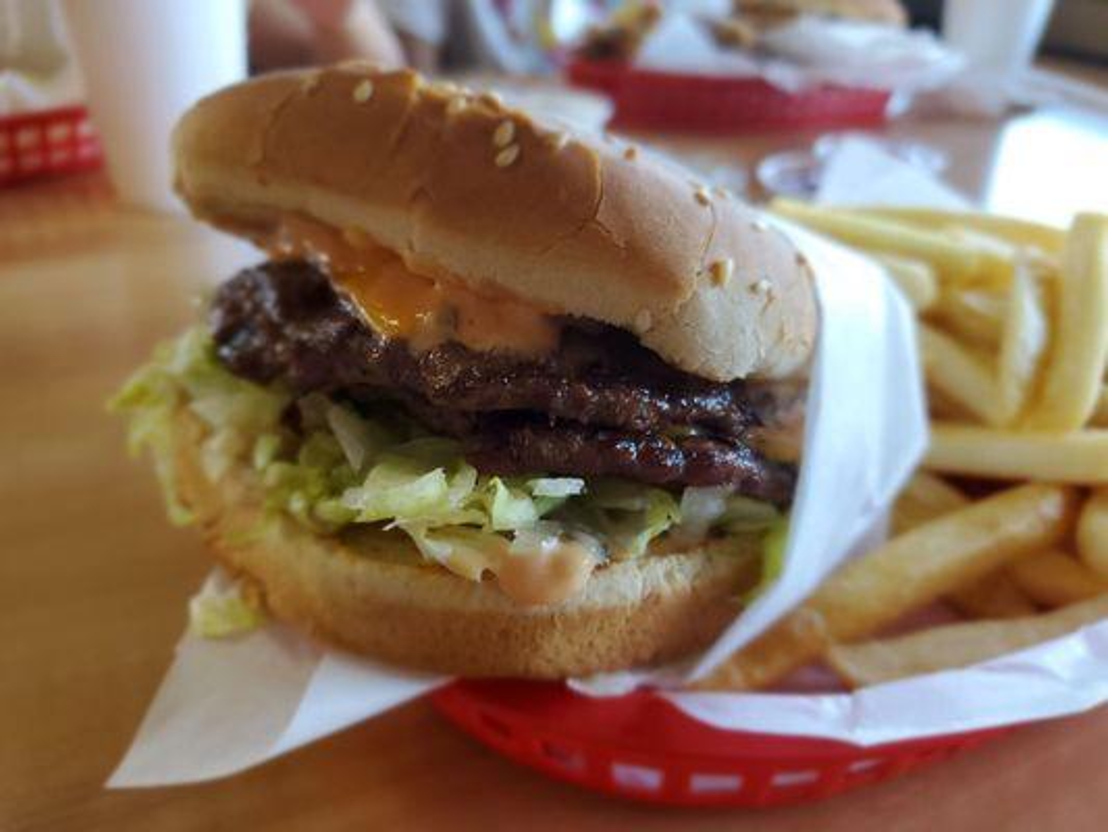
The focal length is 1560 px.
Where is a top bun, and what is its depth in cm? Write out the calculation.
Pixel: (504, 209)
Edge pixels: (192, 109), (815, 315)
Apparent size = √((815 − 192)² + (315 − 109)²) = 656 px
True size ≈ 11.2 cm
Distance from the camera = focal length × true size ÷ apparent size = 1560 × 11.2 ÷ 656 = 26.6 cm
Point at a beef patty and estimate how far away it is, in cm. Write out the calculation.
Pixel: (506, 392)
Edge pixels: (210, 317), (793, 471)
Apparent size = √((793 − 210)² + (471 − 317)²) = 603 px
True size ≈ 10.7 cm
Distance from the camera = focal length × true size ÷ apparent size = 1560 × 10.7 ÷ 603 = 27.7 cm
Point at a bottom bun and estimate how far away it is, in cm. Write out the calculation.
Pixel: (454, 606)
Edge pixels: (208, 543), (716, 635)
Apparent size = √((716 − 208)² + (635 − 543)²) = 516 px
True size ≈ 9.2 cm
Distance from the camera = focal length × true size ÷ apparent size = 1560 × 9.2 ÷ 516 = 27.8 cm
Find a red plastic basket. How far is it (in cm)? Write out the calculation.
Pixel: (670, 747)
Edge pixels: (437, 706), (1003, 731)
Apparent size = √((1003 − 437)² + (731 − 706)²) = 567 px
True size ≈ 9.7 cm
Distance from the camera = focal length × true size ÷ apparent size = 1560 × 9.7 ÷ 567 = 26.7 cm
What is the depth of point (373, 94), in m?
0.274
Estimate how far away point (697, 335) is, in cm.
26.5
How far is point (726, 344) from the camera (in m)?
0.269
